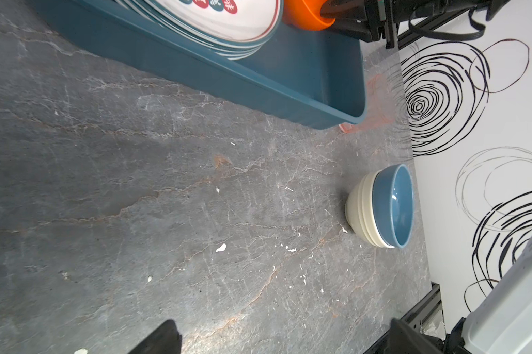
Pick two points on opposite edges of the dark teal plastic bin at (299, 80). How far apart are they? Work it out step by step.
Actual size: about 32.4 cm
Edges: (60, 33), (364, 87)
Size in the image = sqrt((364 - 60)^2 + (87 - 33)^2) = 309 px
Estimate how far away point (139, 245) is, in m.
0.179
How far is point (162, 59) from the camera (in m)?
0.169
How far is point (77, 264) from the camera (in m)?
0.154
